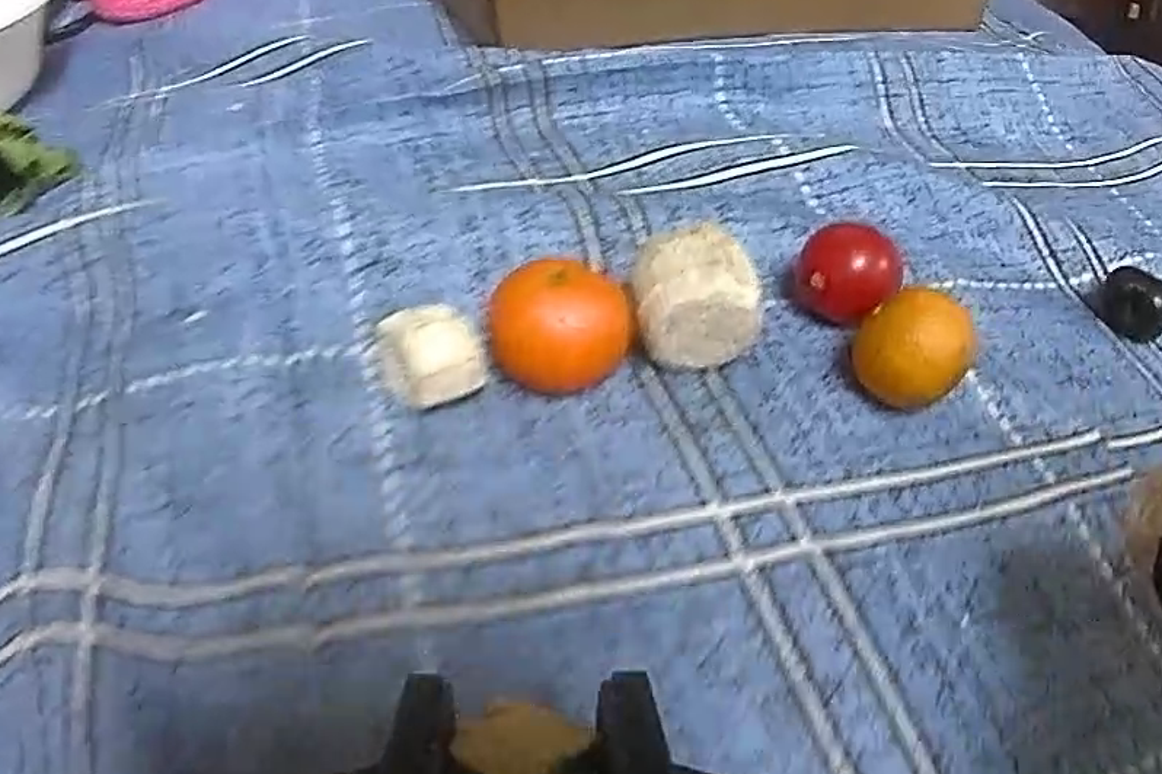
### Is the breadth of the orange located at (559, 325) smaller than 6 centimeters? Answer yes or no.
yes

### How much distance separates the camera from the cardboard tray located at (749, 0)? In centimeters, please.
36.8 centimeters

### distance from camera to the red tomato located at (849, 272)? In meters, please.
0.224 meters

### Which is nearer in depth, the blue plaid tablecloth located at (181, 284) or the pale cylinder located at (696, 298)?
the pale cylinder

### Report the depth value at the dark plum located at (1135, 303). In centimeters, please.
23.0 centimeters

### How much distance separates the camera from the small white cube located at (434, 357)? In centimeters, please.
20.5 centimeters

